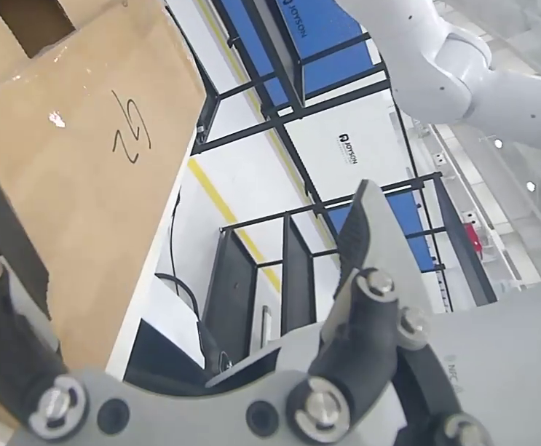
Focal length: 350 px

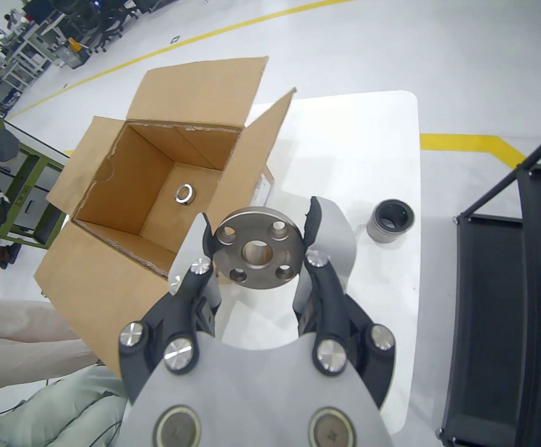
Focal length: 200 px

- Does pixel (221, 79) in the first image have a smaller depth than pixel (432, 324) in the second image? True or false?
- false
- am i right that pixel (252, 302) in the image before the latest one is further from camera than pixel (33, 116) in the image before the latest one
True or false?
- true
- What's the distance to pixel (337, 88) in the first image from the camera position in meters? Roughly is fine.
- 3.1 meters
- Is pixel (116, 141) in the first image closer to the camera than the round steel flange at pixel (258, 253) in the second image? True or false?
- false
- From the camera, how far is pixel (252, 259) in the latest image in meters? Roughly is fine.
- 0.1 meters
